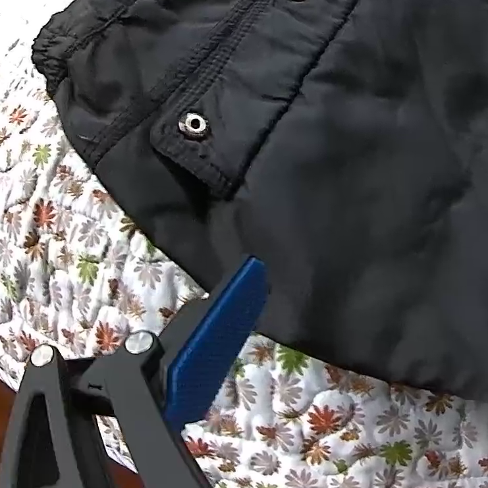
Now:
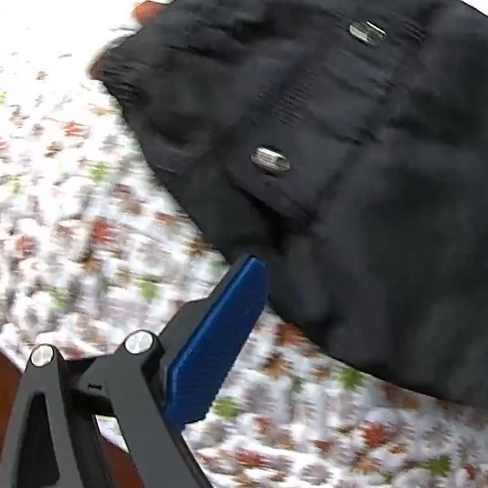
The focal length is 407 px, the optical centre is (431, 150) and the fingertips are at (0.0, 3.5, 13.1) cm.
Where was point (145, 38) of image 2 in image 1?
[74, 12]
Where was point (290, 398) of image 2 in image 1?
[230, 380]
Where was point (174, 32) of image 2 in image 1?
[104, 5]
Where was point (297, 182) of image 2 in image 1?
[221, 146]
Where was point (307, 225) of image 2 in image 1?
[232, 191]
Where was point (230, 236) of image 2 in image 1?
[150, 206]
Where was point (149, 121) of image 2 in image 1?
[75, 94]
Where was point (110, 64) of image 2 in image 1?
[40, 42]
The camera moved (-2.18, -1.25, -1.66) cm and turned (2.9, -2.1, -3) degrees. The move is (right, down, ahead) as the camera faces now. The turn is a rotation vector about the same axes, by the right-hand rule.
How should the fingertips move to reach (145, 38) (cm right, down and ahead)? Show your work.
Same point in image 1: (74, 12)
Lens distortion: too large to triangulate
Depth ≈ 15.5 cm
Right of the camera ≈ -13.8 cm
Down from the camera ≈ -5.4 cm
Offset = (right, down, depth) - fingertips = (-13.8, -5.4, 15.5) - (0.0, 3.5, 13.1) = (-13.8, -8.9, 2.4) cm
Is that point where the fingertips would close? no
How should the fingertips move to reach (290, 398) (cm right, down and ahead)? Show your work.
Same point in image 1: (230, 380)
Lens distortion: too large to triangulate
Depth ≈ 15.5 cm
Right of the camera ≈ -6.6 cm
Down from the camera ≈ 11.5 cm
Offset = (right, down, depth) - fingertips = (-6.6, 11.5, 15.5) - (0.0, 3.5, 13.1) = (-6.6, 8.0, 2.4) cm
Is that point where the fingertips would close? no
